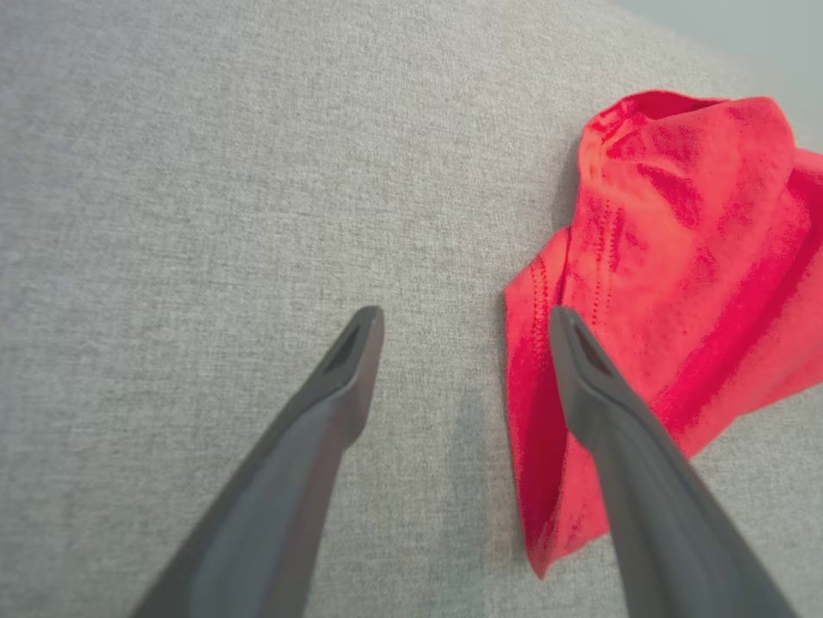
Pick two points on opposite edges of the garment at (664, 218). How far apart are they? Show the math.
Actual size: about 15.4 cm
Opposite edges: (598, 114), (779, 398)
Apparent size = sqrt((779 - 598)^2 + (398 - 114)^2) = 337 px
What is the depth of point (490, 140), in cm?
19.5
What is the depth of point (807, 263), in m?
0.17
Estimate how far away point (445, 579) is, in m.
0.12
